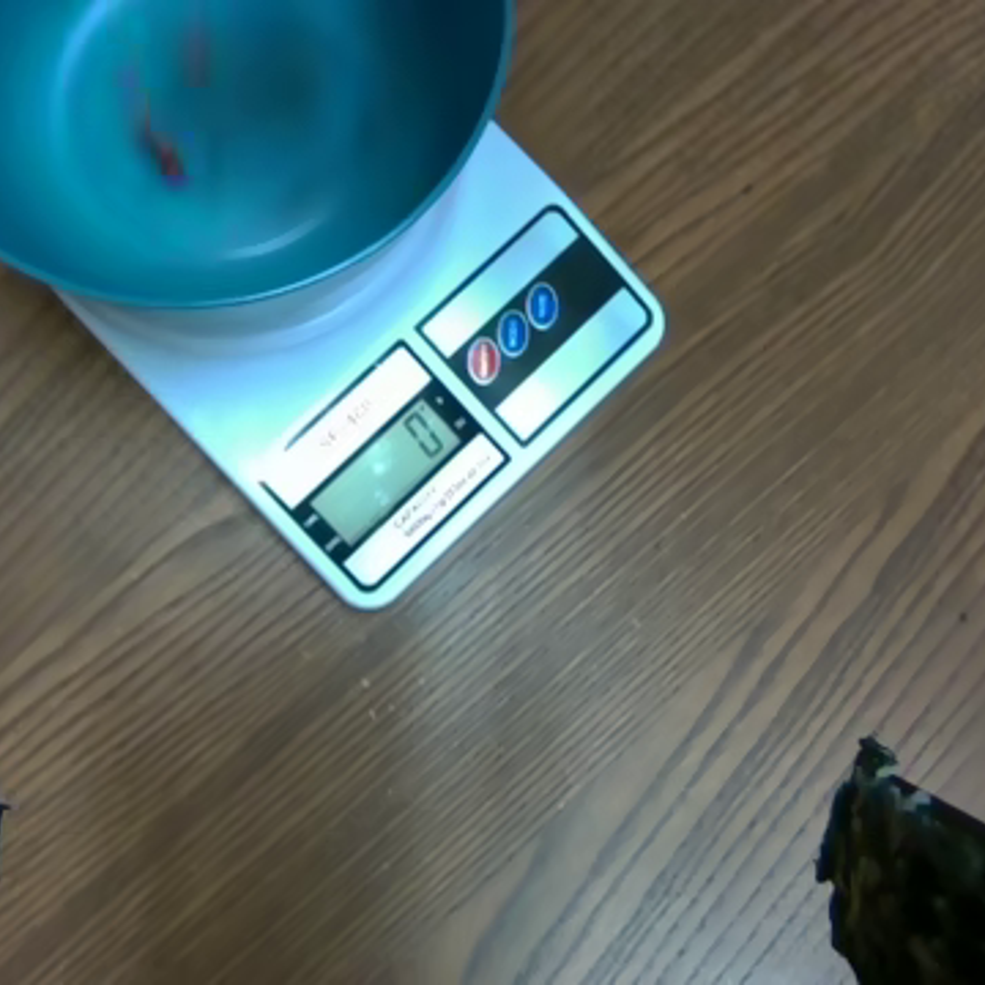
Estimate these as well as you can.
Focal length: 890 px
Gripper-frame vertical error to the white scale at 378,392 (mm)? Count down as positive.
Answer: 29
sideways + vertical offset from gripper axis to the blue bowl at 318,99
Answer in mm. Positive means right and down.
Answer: [-32, -61]
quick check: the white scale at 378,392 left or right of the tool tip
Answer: left
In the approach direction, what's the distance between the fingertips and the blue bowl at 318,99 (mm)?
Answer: 244
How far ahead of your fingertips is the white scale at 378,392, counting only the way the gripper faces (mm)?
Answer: 213
